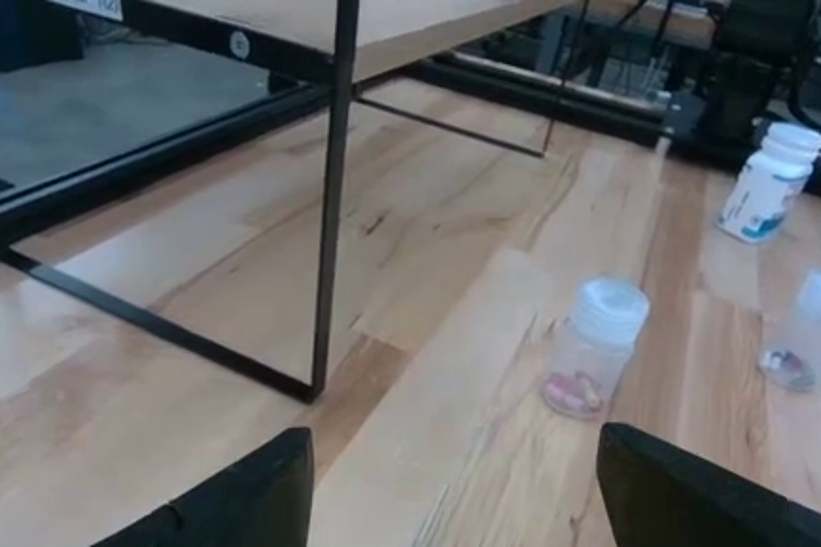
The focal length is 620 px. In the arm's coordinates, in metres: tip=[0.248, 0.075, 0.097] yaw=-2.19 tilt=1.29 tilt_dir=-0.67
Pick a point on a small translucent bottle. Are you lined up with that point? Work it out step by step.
Small translucent bottle: pixel (596, 334)
Going straight down, the gripper lands: below the picture
Error right in the picture ~ 0.089 m
Error up in the picture ~ 0.144 m
Picture right, in the arm's axes = (cos(yaw), sin(yaw)) = (cos(-2.19), sin(-2.19)) = (-0.580, -0.814)
Picture up, in the arm's axes = (-sin(yaw), cos(yaw)) = (0.814, -0.580)
Move = error right * picture right + error up * picture up = 0.089 * (-0.580, -0.814) + 0.144 * (0.814, -0.580) = (0.066, -0.156) m
Goal = tip + move = (0.248, 0.075) + (0.066, -0.156) = (0.314, -0.081) m
Distance to move = sqrt(0.066**2 + (-0.156)**2) = 0.169 m
Lined up (within 0.02 m)? 0.169 >= 0.02, so no
